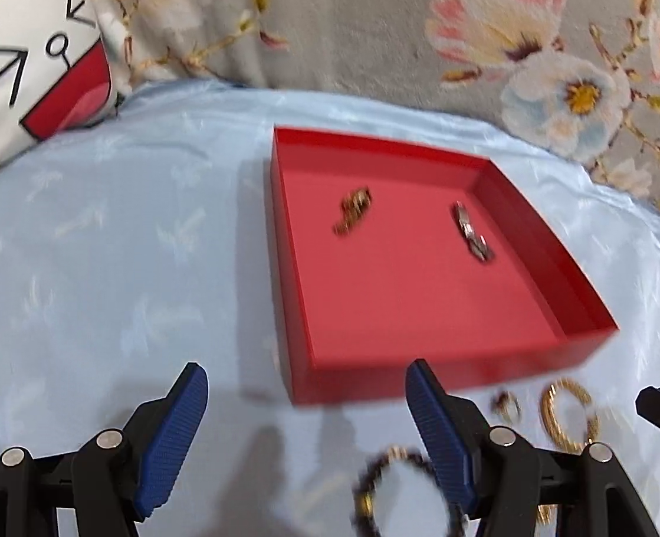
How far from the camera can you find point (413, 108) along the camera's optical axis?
1.570 feet

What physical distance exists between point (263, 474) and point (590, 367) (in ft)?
0.890

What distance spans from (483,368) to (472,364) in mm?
14

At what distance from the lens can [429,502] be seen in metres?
0.152

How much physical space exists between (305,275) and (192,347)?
9.3cm

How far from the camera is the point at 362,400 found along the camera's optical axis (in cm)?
18.3

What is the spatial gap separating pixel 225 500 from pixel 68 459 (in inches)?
3.73

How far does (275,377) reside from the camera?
18.9 cm

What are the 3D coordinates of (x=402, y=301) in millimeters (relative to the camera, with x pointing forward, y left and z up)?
(252, -51, -23)

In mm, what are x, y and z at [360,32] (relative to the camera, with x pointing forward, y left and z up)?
(394, -44, 301)

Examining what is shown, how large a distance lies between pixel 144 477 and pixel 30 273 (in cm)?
21.6

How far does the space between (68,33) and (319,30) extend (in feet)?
1.048

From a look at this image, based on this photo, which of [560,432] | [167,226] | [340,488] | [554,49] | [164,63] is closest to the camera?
[340,488]

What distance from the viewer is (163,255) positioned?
0.233m

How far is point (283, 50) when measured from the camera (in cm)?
41.7

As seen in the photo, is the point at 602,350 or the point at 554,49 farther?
the point at 554,49

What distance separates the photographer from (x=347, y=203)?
310mm

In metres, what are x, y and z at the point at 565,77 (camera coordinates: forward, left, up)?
(0.384, -0.343, 0.269)

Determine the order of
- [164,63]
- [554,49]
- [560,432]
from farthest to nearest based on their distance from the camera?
[164,63] → [554,49] → [560,432]

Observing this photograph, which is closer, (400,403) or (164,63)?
(400,403)

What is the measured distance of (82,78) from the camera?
0.331m

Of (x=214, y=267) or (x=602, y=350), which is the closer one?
(x=214, y=267)

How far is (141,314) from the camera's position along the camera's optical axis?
0.641 feet
